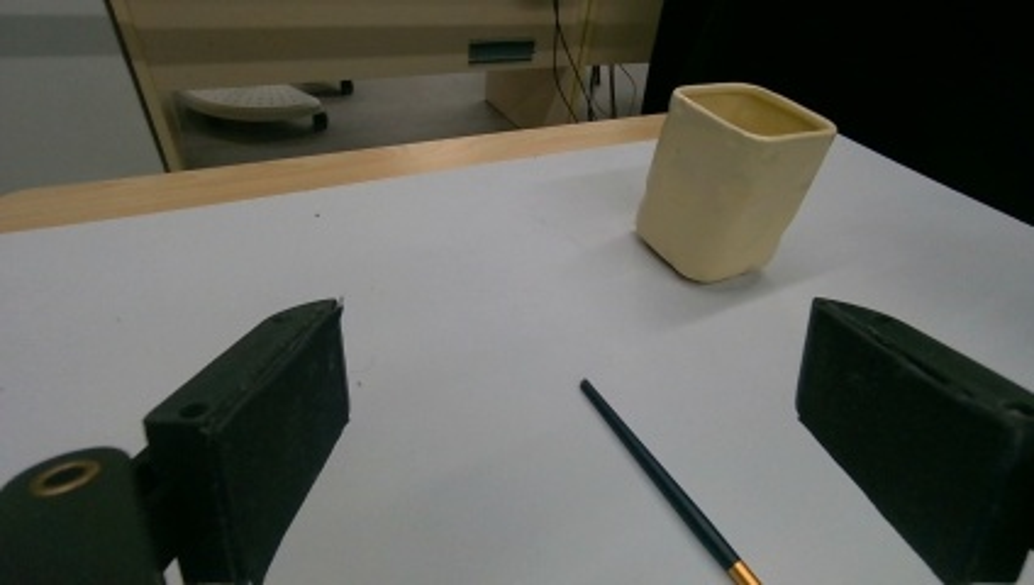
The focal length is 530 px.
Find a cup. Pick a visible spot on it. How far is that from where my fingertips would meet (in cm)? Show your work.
Where the fingertips would meet: at (562, 327), depth ~ 11.4 cm
Cup: at (732, 181), depth ~ 30.6 cm
Ahead = object depth - fingertip depth = 30.6 - 11.4 = 19.2 cm
Right of the fingertips ~ 11.5 cm
Down from the fingertips ~ -7.2 cm
Straight-line distance = sqrt(ahead**2 + right**2 + down**2) = sqrt(19.2**2 + 11.5**2 + (-7.2)**2) = 23.5 cm
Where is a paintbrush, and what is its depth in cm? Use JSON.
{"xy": [664, 481], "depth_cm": 23.8}
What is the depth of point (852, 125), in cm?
127.9
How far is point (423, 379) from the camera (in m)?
0.27
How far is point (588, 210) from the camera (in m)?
0.42
